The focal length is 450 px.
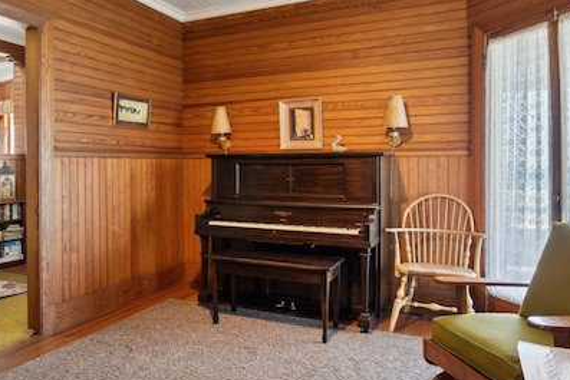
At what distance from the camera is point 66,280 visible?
339 cm

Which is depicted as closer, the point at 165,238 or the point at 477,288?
the point at 477,288

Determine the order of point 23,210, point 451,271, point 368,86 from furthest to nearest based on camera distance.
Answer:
point 23,210 > point 368,86 > point 451,271

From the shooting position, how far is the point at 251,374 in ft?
8.84

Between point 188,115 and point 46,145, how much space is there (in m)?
1.82

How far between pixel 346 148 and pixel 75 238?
2.46 metres

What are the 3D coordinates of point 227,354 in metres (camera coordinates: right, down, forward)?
(-0.38, 1.07, 2.97)

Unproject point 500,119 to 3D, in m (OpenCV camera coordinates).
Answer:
(1.62, -0.54, 3.55)

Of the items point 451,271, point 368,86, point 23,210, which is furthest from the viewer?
point 23,210

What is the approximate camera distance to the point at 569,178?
10.1ft

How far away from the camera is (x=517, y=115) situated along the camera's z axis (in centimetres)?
343

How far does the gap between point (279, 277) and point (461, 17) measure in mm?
2592

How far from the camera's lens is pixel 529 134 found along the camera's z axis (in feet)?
11.0

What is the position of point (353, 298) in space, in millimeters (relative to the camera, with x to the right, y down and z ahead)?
(538, 868, 3720)

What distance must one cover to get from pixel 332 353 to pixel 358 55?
101 inches

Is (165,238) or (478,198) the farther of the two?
(165,238)

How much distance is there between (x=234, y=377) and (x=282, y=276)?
0.89 metres

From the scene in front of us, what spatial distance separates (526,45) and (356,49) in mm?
1330

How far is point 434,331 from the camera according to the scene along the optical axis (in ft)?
8.11

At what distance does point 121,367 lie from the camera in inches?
107

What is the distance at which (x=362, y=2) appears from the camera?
4.05 m

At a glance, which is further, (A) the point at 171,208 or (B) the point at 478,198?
(A) the point at 171,208

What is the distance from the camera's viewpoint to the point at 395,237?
12.2ft
